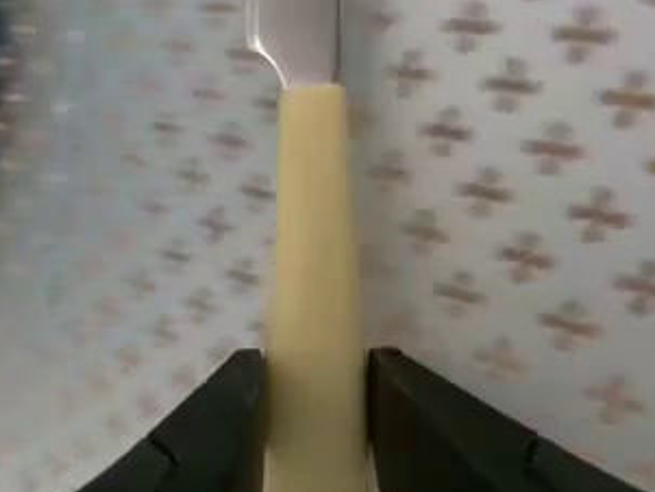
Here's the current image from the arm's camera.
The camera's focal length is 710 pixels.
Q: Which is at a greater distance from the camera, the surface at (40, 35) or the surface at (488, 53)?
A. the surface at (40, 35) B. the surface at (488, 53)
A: A
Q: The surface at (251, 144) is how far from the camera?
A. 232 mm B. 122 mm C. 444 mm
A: B
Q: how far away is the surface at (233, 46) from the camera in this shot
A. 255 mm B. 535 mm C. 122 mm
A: C
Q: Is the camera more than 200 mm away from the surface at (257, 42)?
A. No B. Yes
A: A
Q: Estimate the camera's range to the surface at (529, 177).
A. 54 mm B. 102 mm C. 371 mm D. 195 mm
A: B
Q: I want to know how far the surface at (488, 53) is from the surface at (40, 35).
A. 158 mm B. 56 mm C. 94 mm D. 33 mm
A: C
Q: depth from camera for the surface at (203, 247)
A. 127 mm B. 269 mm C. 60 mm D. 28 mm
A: A
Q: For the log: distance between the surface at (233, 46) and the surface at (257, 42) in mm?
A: 14 mm
